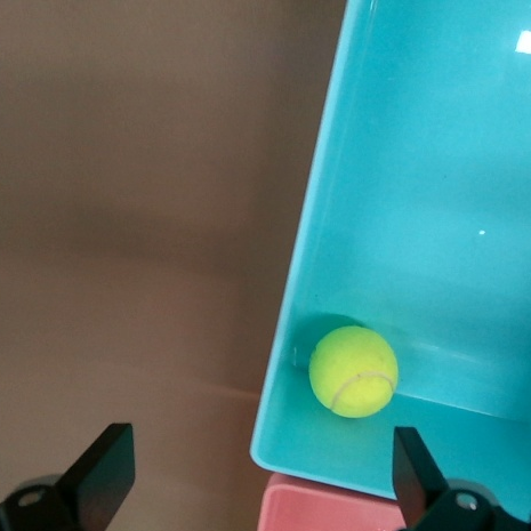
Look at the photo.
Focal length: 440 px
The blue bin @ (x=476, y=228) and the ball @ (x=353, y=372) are 13cm apart.
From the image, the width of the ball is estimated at 6cm.
